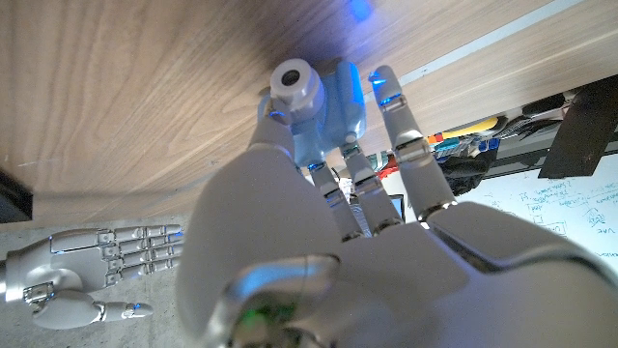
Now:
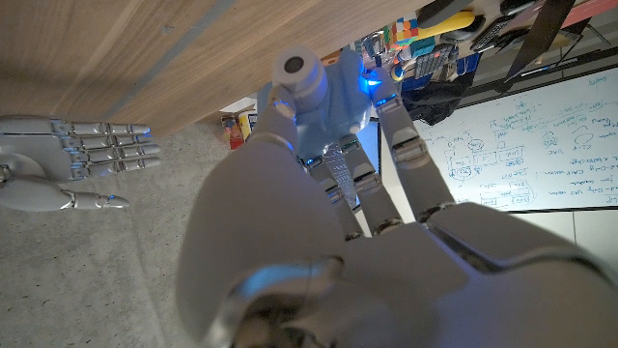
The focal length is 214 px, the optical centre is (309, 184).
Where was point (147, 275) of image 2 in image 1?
out of view
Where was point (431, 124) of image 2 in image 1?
[455, 195]
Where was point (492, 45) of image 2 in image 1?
[516, 134]
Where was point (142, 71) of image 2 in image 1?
[184, 183]
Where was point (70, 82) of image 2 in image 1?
[120, 194]
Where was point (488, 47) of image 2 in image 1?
[511, 135]
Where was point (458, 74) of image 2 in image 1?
[480, 151]
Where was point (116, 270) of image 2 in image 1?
out of view
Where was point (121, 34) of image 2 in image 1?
[172, 169]
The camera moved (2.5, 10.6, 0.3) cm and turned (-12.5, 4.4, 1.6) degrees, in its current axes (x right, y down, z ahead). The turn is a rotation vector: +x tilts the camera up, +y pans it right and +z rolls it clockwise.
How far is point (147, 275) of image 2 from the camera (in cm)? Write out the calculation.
In image 1: out of view, so can't triangulate
Depth ~ 79.0 cm
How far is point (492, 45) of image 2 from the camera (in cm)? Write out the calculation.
In image 1: (516, 134)
Lens distortion: small, but non-square pixels can throw off triangulation
Depth ~ 79.7 cm
